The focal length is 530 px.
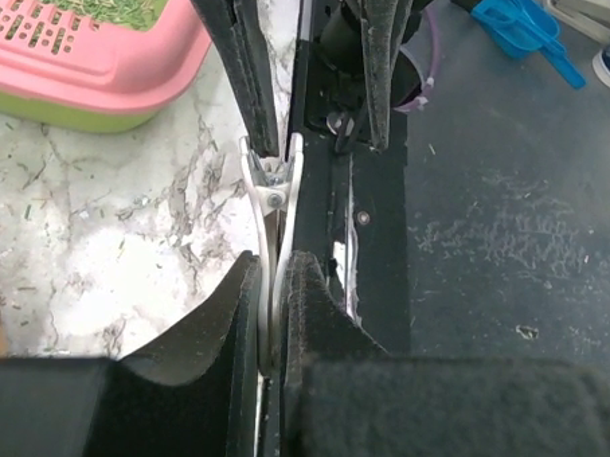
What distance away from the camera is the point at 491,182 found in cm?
57.0

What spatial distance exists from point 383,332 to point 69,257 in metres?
0.25

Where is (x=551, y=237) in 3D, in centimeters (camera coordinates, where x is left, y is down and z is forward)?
(-27.0, 0.9, 57.6)

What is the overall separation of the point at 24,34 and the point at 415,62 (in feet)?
1.37

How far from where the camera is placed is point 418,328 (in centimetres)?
46.4

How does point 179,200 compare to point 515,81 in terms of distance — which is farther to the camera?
point 515,81

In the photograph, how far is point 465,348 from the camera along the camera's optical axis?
1.562ft

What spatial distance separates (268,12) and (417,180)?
0.23m

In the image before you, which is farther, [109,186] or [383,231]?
[383,231]

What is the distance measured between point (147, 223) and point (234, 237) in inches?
2.73

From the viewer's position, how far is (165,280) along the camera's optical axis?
1.291 ft

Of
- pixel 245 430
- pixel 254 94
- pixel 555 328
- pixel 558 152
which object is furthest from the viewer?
pixel 558 152

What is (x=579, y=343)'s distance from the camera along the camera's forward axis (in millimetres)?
535

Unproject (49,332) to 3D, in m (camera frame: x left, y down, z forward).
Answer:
(0.169, 0.069, 0.349)

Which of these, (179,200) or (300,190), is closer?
(179,200)

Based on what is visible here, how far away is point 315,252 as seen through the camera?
17.85 inches

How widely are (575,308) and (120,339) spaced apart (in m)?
0.45

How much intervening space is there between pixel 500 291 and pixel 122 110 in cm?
38.4

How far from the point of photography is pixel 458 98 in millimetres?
602

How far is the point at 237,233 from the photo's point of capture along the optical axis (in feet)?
1.41

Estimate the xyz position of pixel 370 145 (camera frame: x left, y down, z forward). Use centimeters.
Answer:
(-6.5, -8.2, 52.0)

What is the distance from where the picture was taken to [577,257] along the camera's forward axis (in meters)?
0.58

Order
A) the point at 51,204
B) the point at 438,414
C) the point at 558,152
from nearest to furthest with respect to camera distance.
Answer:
the point at 438,414 < the point at 51,204 < the point at 558,152
